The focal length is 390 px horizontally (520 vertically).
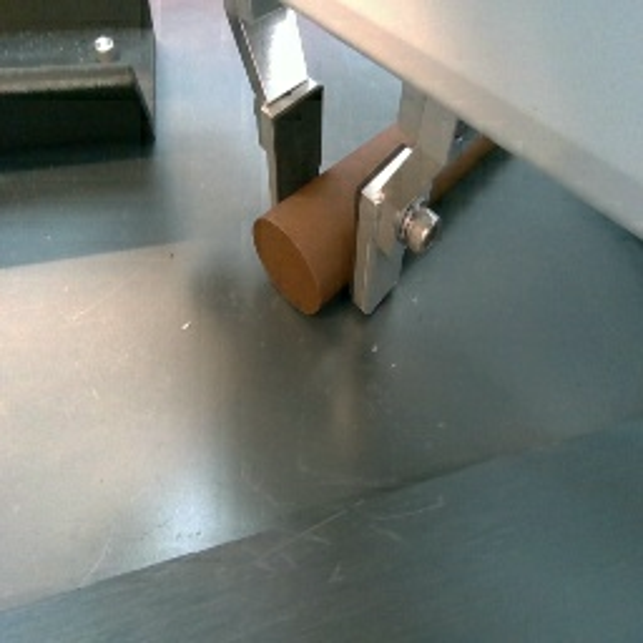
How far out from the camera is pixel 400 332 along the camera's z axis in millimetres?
140

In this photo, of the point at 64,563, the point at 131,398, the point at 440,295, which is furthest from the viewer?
the point at 440,295

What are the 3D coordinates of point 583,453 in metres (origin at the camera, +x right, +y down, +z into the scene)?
(0.073, 0.027, 0.105)

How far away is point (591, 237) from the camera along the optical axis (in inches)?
6.77

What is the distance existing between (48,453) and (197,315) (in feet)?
0.17

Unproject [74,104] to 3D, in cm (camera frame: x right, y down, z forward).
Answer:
(-9.0, -6.1, 14.5)

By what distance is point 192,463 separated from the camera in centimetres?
11.2

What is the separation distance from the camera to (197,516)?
0.346ft

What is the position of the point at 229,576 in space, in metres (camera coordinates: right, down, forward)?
(-0.018, 0.041, 0.083)

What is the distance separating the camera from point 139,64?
0.20m

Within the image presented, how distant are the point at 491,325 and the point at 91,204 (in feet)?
0.53

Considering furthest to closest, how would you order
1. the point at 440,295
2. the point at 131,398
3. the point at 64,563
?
1. the point at 440,295
2. the point at 131,398
3. the point at 64,563

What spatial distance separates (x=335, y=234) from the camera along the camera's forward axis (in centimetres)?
13.2

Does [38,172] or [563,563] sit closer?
[563,563]

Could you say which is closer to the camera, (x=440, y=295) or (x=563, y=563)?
(x=563, y=563)

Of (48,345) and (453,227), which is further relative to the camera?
(453,227)

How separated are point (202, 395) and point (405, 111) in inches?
3.45

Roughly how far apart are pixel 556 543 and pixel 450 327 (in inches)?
2.74

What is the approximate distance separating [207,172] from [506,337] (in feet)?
0.44

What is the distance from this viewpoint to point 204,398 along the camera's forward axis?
4.81 inches

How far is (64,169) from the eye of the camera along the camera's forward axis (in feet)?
0.55

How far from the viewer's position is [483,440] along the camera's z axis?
12.3cm

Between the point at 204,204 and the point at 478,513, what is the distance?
132 mm
